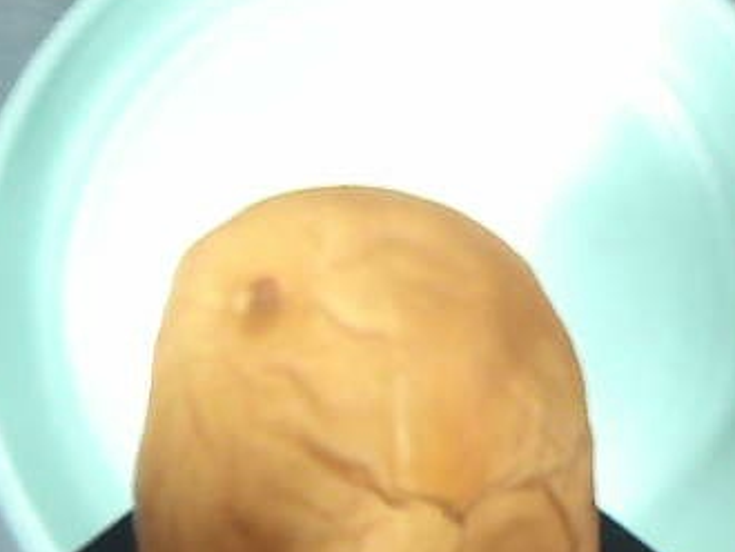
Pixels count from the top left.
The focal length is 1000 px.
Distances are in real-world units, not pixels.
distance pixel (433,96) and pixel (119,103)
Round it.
approx. 8 cm
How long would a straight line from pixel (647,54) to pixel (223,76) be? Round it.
approx. 10 cm
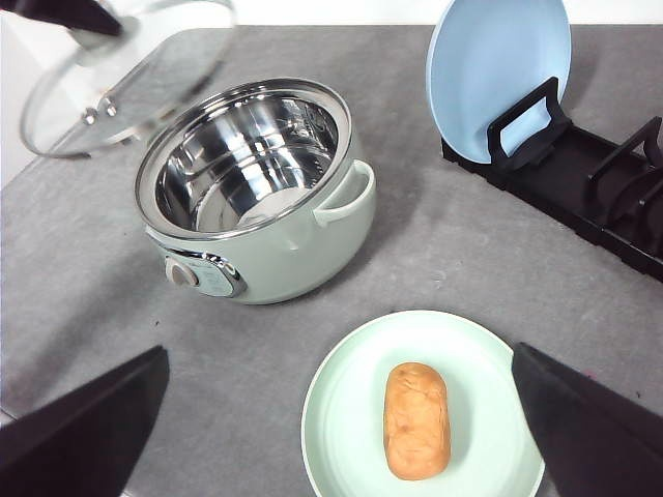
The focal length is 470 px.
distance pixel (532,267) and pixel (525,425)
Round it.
approx. 16 cm
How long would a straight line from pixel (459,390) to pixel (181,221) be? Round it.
approx. 33 cm
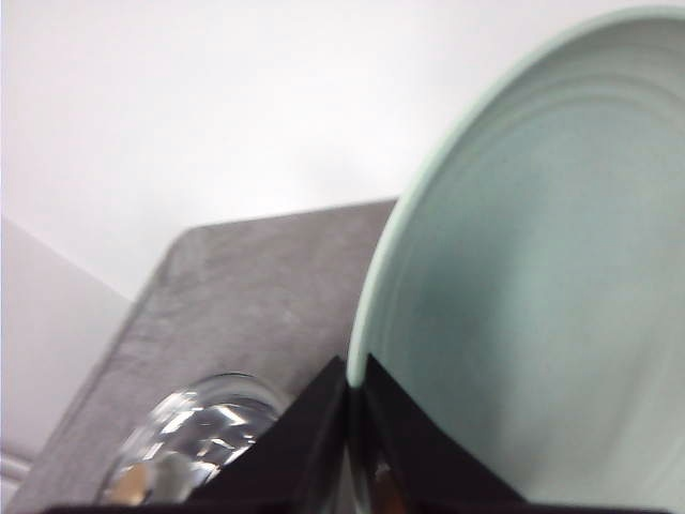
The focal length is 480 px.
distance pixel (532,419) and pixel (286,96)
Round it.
approx. 56 cm
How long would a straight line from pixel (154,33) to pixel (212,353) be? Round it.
approx. 45 cm
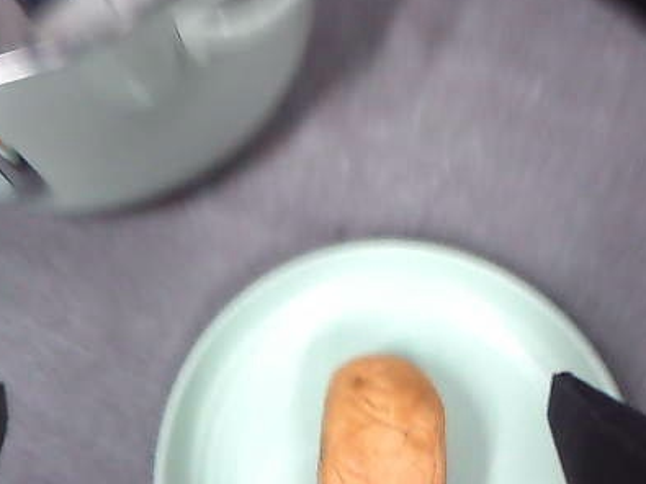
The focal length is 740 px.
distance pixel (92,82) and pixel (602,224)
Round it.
approx. 25 cm
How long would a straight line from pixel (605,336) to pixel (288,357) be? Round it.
approx. 15 cm
